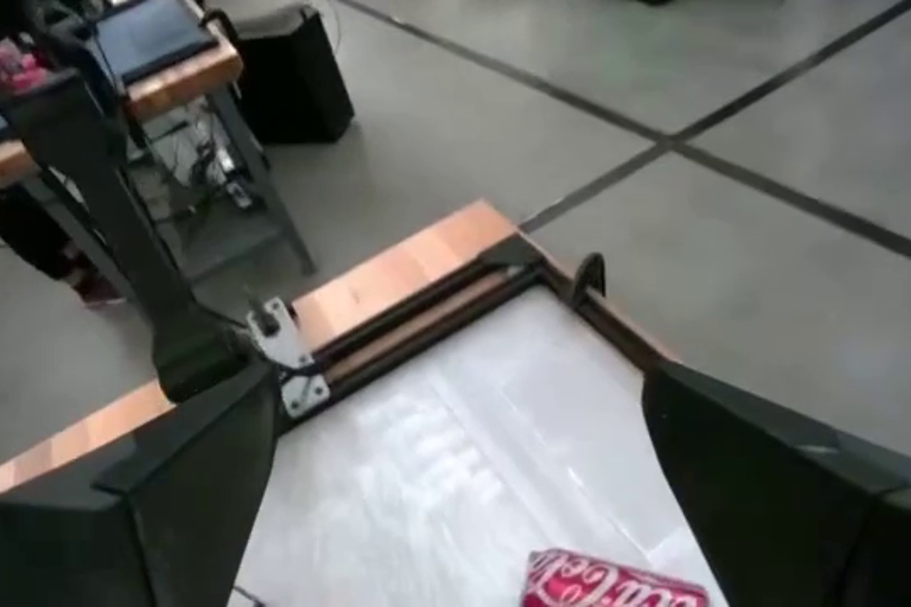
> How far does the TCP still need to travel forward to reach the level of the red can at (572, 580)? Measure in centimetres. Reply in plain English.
Along the gripper's pointing direction, the red can at (572, 580) lies ahead of the fingertips by 18.7 centimetres.
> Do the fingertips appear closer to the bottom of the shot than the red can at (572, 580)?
No.
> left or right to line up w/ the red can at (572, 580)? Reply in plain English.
Aligning the TCP with the red can at (572, 580) requires a shift to the right.
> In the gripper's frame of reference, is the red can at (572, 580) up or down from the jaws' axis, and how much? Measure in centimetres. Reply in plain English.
For the arm to point straight at the red can at (572, 580), its up/down shift in the tool frame is 25.5 centimetres down.
